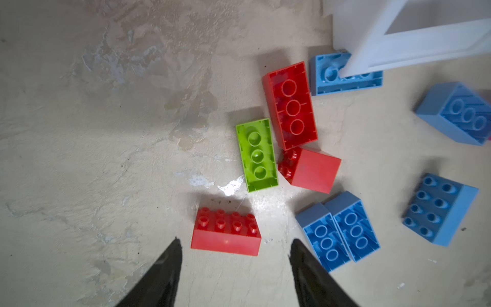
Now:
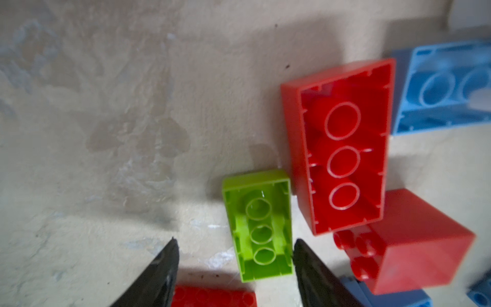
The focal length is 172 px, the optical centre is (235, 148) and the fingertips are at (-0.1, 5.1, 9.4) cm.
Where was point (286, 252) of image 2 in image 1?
[272, 169]
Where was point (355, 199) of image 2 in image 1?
[302, 129]
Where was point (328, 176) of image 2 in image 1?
[287, 115]
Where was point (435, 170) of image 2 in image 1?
[350, 122]
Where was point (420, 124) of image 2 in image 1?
[328, 90]
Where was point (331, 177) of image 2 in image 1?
[289, 116]
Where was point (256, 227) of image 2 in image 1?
[254, 151]
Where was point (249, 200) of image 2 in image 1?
[250, 133]
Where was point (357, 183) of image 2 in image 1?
[302, 119]
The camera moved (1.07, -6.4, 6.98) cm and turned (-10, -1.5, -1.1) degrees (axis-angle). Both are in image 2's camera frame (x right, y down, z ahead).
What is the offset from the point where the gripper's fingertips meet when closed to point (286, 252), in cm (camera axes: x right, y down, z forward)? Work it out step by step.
In image 1: (272, 169)
Lens distortion: small
Corrected for the turn = (272, 169) rotated by (10, 1.5, 1.1) degrees = (276, 140)
Disparity in y = 140 - 252 = -112 px
Pixels from centre = 140 - 148 = -8 px
Depth = (focal length × move down - pixels from centre × move ahead) / disparity = (172 × (-6.4) - (-8) × 6.98) / (-112) = (-1100.8 - (-55.84)) / (-112) = -1044.96 / (-112) = 9.3 cm
Right of the camera ≈ 2.8 cm
Down from the camera ≈ 5.3 cm
From the fingertips = (right, down, depth) - fingertips = (2.8, 5.3, 9.3) - (-0.1, 5.1, 9.4) = (2.9, 0.2, -0.1) cm
Would closing now pinch that exact spot? maybe
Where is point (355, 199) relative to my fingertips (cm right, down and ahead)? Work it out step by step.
In image 1: (302, 129)
Lens distortion: small
Corrected for the turn = (302, 129) rotated by (10, 1.5, 1.1) degrees = (310, 99)
Disparity in y = 99 - 199 = -100 px
Pixels from centre = 99 - 148 = -49 px
Depth = (focal length × move down - pixels from centre × move ahead) / disparity = (172 × (-6.4) - (-49) × 6.98) / (-100) = (-1100.8 - (-342.02)) / (-100) = -758.78 / (-100) = 7.6 cm
Right of the camera = (x - centre x) × depth / focal length = (355 - 235) × 7.6 / 172 = 5.3 cm
Down from the camera = (y - centre y) × depth / focal length = (199 - 148) × 7.6 / 172 = 2.3 cm
From the fingertips = (right, down, depth) - fingertips = (5.3, 2.3, 7.6) - (-0.1, 5.1, 9.4) = (5.4, -2.8, -1.8) cm
Would closing now pinch that exact spot? no
